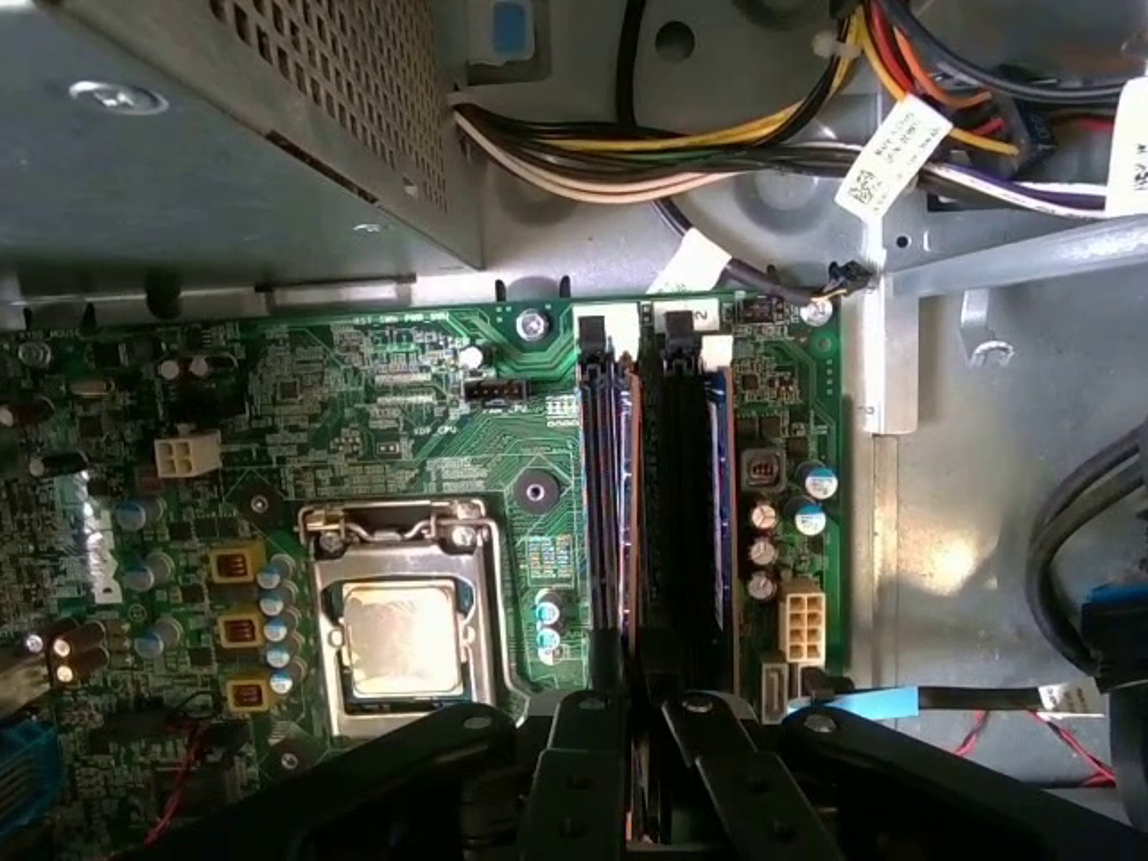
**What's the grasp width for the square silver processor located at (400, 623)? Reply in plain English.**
The estimated width of the square silver processor located at (400, 623) is 3.0cm.

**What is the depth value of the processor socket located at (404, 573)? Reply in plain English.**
From the lens, the processor socket located at (404, 573) is about 18.8cm away.

